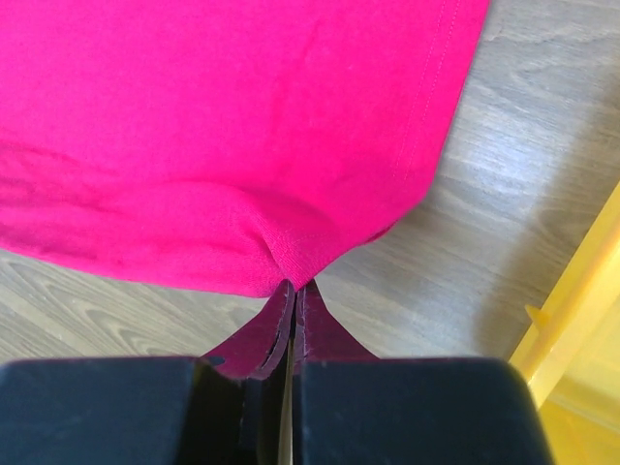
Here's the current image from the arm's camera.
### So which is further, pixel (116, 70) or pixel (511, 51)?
pixel (116, 70)

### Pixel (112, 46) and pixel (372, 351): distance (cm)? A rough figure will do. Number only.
27

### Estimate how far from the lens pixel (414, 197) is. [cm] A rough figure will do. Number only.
22

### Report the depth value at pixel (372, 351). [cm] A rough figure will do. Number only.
25

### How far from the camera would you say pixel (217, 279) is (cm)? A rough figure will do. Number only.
27

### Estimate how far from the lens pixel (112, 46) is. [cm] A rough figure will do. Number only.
25

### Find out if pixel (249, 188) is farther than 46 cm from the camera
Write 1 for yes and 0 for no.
0

